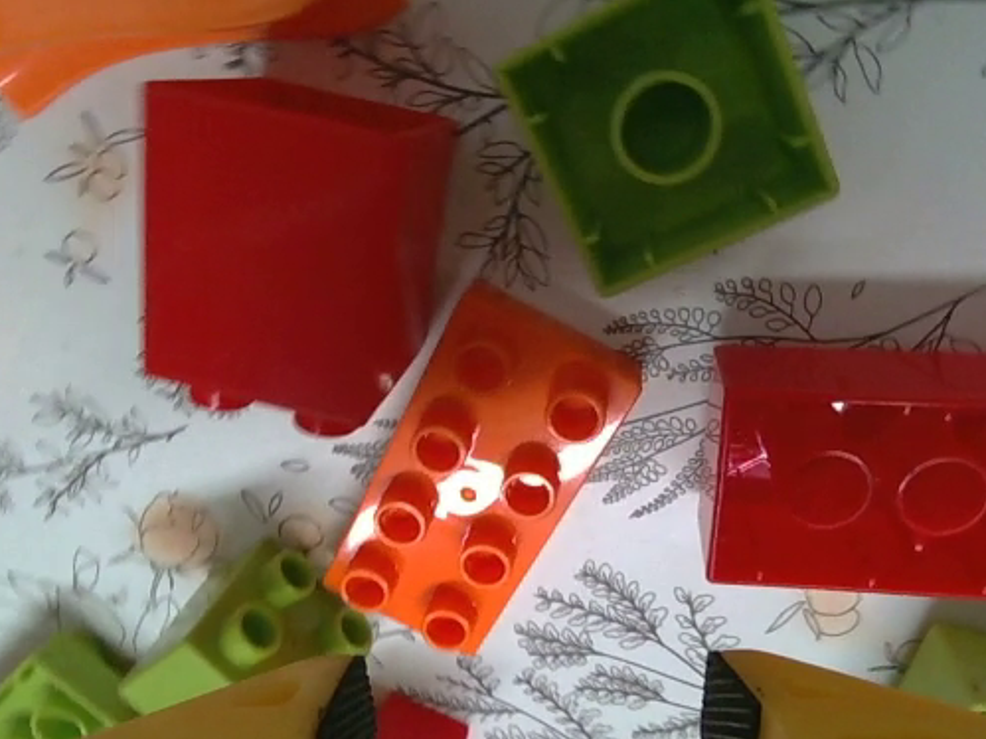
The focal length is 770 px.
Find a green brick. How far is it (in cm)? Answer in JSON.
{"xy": [666, 113], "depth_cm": 9.8}
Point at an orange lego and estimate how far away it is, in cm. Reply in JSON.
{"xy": [520, 400], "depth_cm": 12.2}
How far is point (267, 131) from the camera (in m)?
0.089
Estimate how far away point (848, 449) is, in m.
0.107
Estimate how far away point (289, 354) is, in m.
0.100
